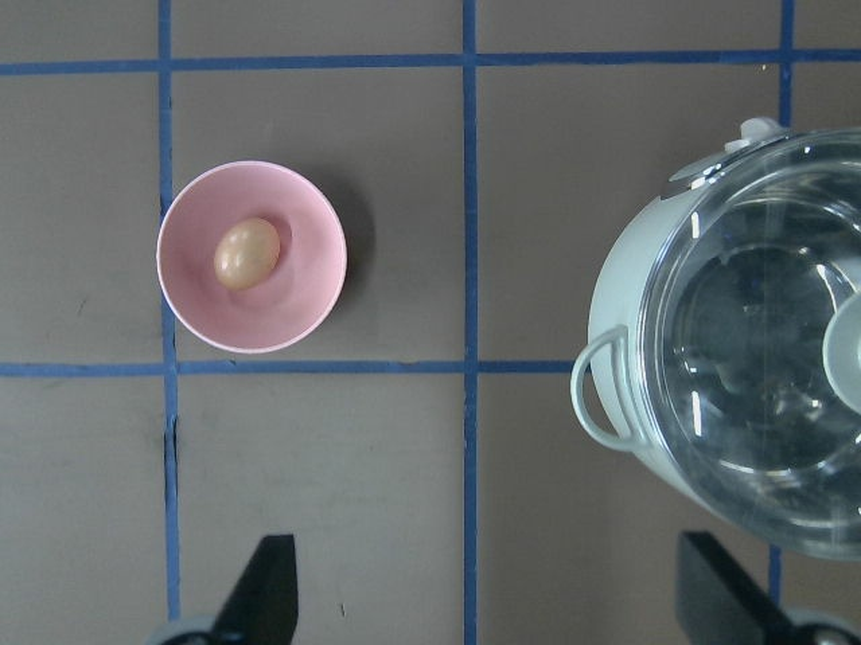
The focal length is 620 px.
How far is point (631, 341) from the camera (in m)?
0.37
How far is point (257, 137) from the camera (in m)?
0.49
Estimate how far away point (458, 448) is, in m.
0.49
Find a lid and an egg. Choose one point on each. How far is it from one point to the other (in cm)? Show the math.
Lid: at (751, 278), depth ≈ 44.0 cm
Egg: at (249, 247), depth ≈ 46.3 cm
Gap across the image ≈ 36.3 cm
Depth gap = 46.3 - 44.0 = 2.3 cm
Distance = √(gap across the image² + depth gap²) = √(36.3² + 2.3²) = 36.4 cm
